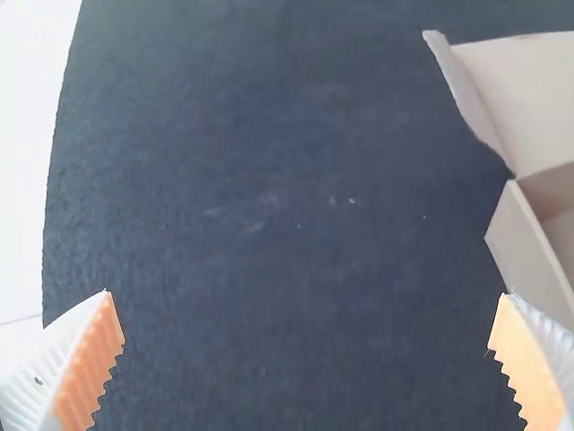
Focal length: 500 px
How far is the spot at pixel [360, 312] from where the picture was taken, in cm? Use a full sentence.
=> The distance from the camera to the spot at pixel [360, 312] is 37.0 cm.
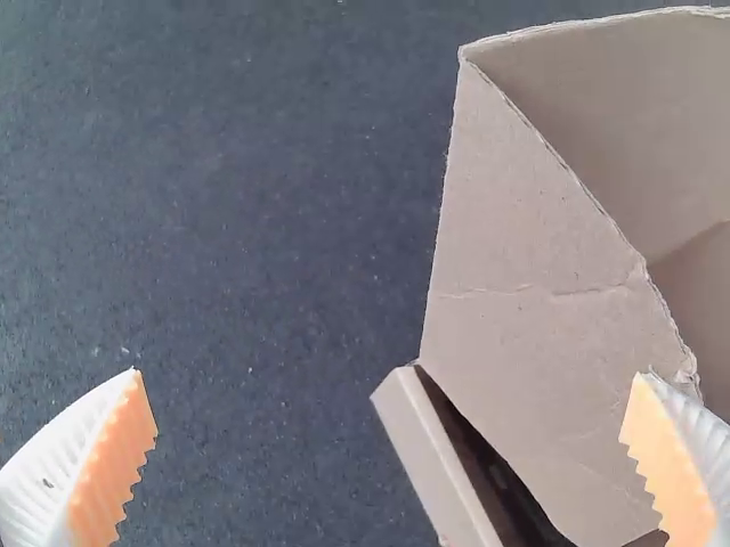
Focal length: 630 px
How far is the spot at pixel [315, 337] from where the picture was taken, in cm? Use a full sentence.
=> The distance from the camera to the spot at pixel [315, 337] is 29.3 cm.
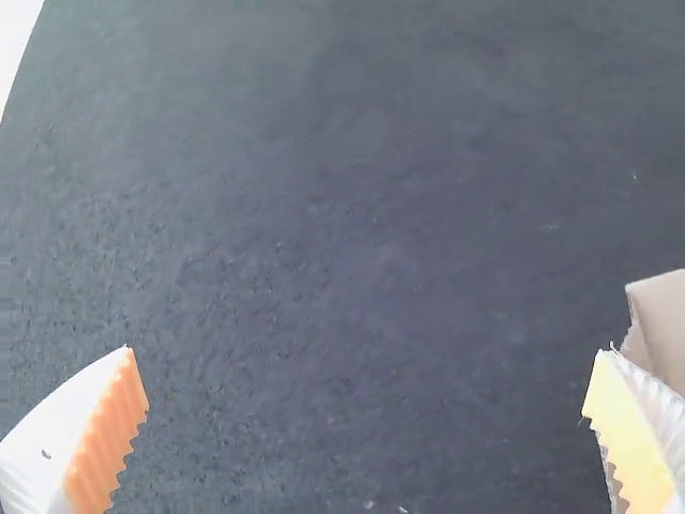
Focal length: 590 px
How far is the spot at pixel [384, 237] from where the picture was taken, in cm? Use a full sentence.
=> The distance from the camera to the spot at pixel [384, 237] is 33.6 cm.
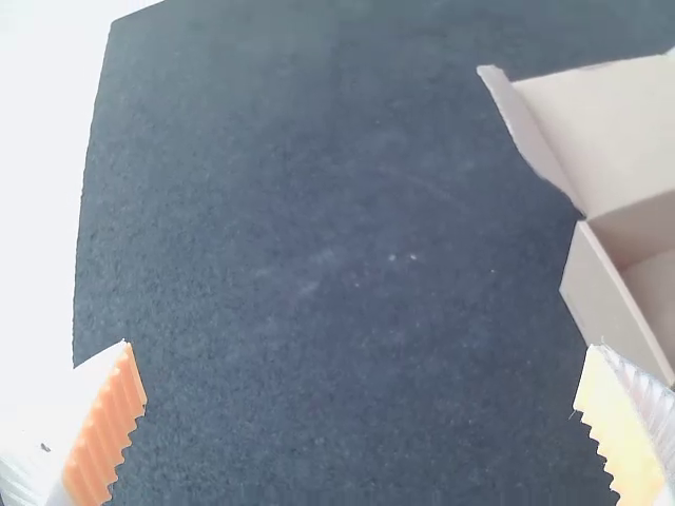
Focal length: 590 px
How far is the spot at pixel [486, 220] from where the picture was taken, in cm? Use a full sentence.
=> The distance from the camera to the spot at pixel [486, 220] is 46.7 cm.
